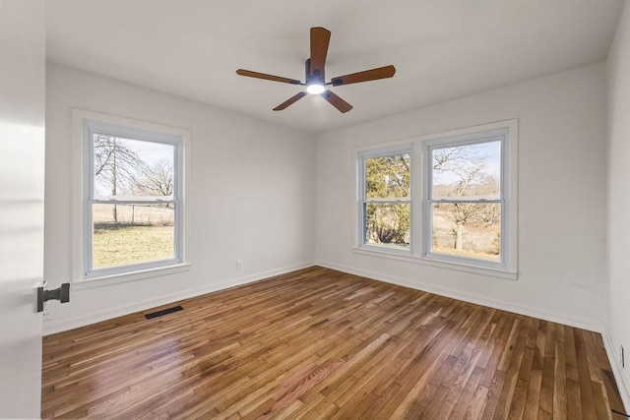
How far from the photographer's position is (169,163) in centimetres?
345

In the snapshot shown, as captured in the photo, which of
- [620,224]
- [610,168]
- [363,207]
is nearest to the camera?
[620,224]

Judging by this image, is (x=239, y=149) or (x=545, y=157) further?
(x=239, y=149)

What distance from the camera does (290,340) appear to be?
8.11ft

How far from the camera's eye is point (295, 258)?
4918 mm

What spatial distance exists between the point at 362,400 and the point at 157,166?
10.7 feet

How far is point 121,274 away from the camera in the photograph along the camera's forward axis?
9.81ft

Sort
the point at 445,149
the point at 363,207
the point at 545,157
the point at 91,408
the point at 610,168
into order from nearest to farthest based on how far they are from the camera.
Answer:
the point at 91,408 < the point at 610,168 < the point at 545,157 < the point at 445,149 < the point at 363,207

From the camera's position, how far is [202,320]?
2861 mm

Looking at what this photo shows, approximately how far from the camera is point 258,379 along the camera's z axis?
1943mm

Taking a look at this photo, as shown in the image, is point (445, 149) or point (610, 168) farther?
point (445, 149)

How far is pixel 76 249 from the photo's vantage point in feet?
8.93

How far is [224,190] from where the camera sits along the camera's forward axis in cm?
388

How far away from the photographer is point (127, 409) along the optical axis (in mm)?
1652

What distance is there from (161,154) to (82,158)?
79 cm

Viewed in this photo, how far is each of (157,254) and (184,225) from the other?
46cm

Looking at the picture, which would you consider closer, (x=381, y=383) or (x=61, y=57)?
(x=381, y=383)

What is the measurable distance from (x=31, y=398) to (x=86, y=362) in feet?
6.07

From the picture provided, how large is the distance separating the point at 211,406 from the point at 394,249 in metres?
3.26

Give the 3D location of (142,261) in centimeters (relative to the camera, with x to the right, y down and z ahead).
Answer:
(-206, 61, 325)

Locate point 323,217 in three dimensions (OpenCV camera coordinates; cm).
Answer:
(16, 15, 516)

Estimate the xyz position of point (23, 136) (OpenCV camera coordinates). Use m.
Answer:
(-0.64, -0.16, 0.59)

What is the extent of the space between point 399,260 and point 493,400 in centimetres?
241
